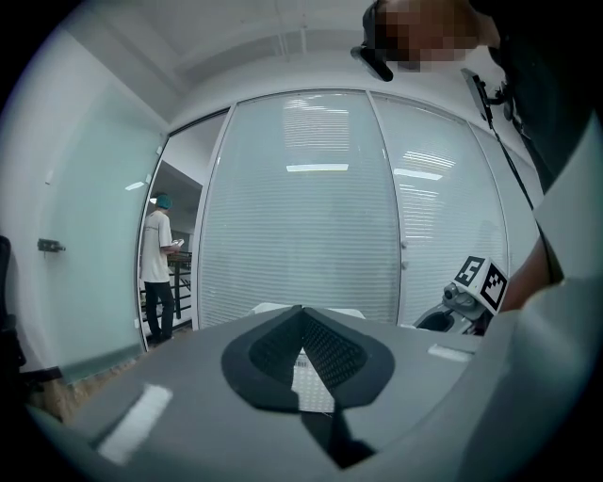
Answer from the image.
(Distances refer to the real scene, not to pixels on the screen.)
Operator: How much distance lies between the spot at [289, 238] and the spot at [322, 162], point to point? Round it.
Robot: Just about 0.46m.
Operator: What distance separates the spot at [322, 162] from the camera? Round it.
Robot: I'd say 0.73m.
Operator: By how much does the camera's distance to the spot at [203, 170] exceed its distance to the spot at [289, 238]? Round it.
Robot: The gap is 1.13m.
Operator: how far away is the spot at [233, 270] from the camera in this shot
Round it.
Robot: Depth: 0.71m.
